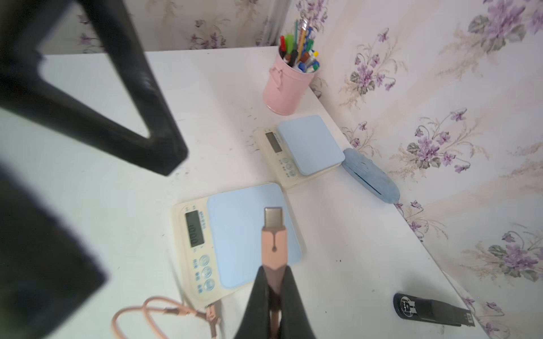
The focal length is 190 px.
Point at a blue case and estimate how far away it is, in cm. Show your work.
Location: (370, 178)
Opposite edges: (343, 152), (398, 200)
Span in the image = √((398 - 343)² + (200 - 152)²) = 73 px
True span ≈ 15.7 cm
Distance from the camera = focal length × true span / span in the image = 190 × 15.7 / 73 = 40.9 cm
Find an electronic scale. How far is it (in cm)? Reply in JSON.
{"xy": [240, 240], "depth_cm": 27.4}
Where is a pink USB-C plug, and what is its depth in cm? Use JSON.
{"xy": [273, 232], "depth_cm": 7.6}
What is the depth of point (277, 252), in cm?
7.7
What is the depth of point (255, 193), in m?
0.313
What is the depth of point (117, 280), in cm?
23.7
